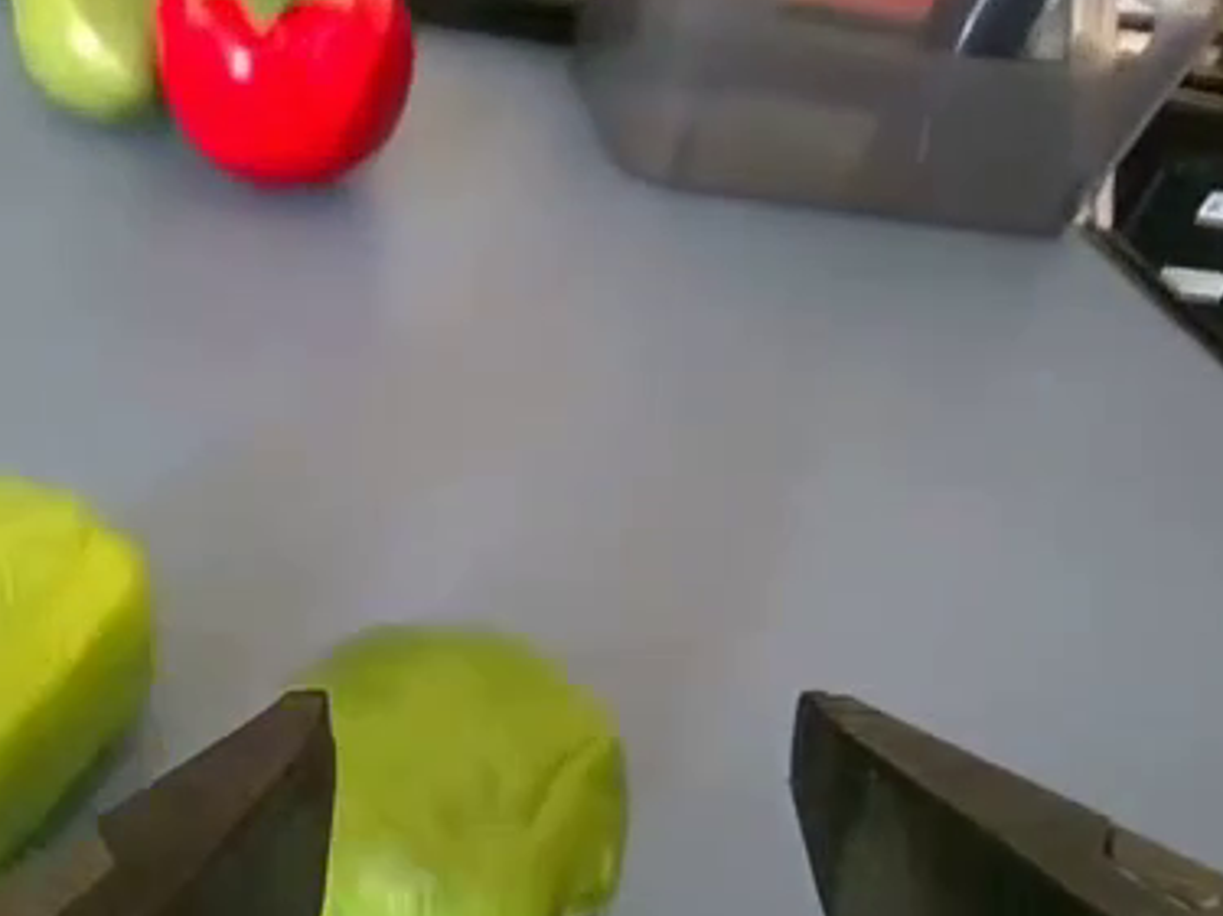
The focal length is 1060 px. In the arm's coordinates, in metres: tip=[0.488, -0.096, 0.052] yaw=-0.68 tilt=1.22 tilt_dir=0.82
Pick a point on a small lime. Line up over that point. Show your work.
Small lime: at (464, 810)
Going straight down, the gripper lands at: (523, 854)
Error right in the picture ≈ -0.007 m
Error up in the picture ≈ 0.004 m
Picture right, in the arm's axes = (cos(yaw), sin(yaw)) = (cos(-0.68), sin(-0.68)) = (0.778, -0.629)
Picture up, in the arm's axes = (-sin(yaw), cos(yaw)) = (0.629, 0.778)
Move = error right × picture right + error up × picture up = -0.007 × (0.778, -0.629) + 0.004 × (0.629, 0.778) = (-0.003, 0.008) m
Goal = tip + move = (0.488, -0.096) + (-0.003, 0.008) = (0.485, -0.088) m
Distance to move = √((-0.003)² + 0.008²) = 0.009 m
Lined up already (within 0.02 m)? 0.009 < 0.02, so yes
